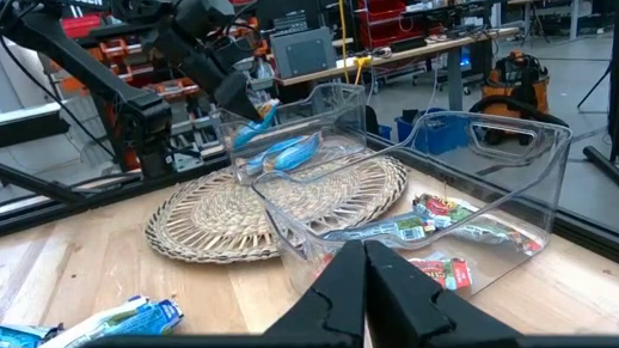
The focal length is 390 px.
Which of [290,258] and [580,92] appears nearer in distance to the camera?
[290,258]

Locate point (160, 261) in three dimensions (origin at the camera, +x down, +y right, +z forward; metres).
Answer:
(0.107, -0.181, 0.474)

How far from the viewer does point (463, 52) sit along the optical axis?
11.767ft

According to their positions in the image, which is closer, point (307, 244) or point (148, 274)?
point (307, 244)

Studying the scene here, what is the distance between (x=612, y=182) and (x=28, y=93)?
234.48 inches

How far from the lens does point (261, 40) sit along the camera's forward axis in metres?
2.395

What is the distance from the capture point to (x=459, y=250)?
350 mm

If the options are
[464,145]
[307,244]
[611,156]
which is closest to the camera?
[307,244]

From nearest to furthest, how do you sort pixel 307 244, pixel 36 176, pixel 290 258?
pixel 307 244
pixel 290 258
pixel 36 176

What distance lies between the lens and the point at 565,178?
2.251m

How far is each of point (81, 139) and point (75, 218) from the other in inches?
102.16

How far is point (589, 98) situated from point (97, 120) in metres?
3.940

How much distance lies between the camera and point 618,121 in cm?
226.5

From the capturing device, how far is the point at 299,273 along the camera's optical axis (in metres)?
0.357

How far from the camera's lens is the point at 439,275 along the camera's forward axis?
1.061ft

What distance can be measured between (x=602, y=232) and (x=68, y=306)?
1.763ft

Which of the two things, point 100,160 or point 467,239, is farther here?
point 100,160

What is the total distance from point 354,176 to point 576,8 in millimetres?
5902

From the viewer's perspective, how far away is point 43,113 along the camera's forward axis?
11.224 ft

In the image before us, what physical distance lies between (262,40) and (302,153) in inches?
75.53

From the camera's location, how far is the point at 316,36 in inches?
95.91

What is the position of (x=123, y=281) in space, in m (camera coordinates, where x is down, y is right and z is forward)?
(0.124, -0.213, 0.448)

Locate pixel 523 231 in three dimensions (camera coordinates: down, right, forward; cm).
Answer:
(5.5, 20.6, 35.9)
